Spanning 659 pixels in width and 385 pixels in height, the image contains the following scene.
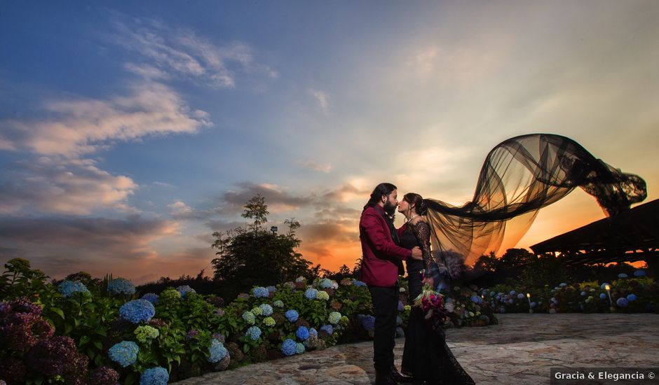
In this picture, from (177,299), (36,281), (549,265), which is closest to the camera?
(36,281)

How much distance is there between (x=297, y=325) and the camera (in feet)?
19.5

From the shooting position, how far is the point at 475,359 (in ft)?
15.4

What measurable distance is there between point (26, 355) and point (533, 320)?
10233 millimetres

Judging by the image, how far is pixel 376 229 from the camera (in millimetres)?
3629

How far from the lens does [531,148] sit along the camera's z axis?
620cm

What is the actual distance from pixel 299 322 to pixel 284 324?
24cm

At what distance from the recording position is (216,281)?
16.3m

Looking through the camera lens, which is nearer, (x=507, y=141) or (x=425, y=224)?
(x=425, y=224)

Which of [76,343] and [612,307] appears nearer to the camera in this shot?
[76,343]

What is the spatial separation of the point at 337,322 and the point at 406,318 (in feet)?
6.21

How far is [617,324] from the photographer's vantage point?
281 inches

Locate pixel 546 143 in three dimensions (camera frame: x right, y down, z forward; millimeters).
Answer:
(3766, -858, 6188)

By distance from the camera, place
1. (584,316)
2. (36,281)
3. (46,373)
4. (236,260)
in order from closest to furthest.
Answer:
(46,373)
(36,281)
(584,316)
(236,260)

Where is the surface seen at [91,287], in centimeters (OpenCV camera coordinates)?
(-287, 115, 430)

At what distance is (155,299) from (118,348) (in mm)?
1409

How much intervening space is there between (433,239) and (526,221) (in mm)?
1617

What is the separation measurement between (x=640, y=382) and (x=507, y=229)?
2967 mm

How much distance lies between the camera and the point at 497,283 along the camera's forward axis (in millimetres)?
14617

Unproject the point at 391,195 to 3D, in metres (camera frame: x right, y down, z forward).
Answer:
(0.68, 0.03, 3.90)

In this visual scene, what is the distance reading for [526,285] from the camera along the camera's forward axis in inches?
520

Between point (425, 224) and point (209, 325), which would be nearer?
point (425, 224)

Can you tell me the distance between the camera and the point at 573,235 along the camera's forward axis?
1252 centimetres
